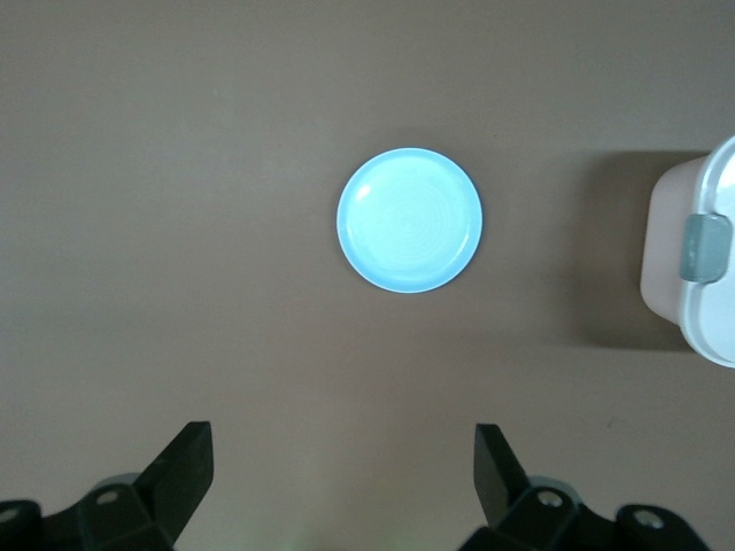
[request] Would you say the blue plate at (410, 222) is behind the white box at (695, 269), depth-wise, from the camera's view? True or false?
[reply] true
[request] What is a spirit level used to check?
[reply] Whether a surface is level
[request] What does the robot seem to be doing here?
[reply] Possibly reaching for a dish
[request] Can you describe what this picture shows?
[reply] Two black gripper fingers reach in from the bottom over a plain greyish surface with a round light blue plate and, at the right edge, part of a white container with a lid.
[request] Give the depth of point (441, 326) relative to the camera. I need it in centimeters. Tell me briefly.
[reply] Estimated at 61.1 cm.
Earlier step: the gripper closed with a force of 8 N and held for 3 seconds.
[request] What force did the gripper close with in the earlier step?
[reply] The gripper closed with a force of 8 N.
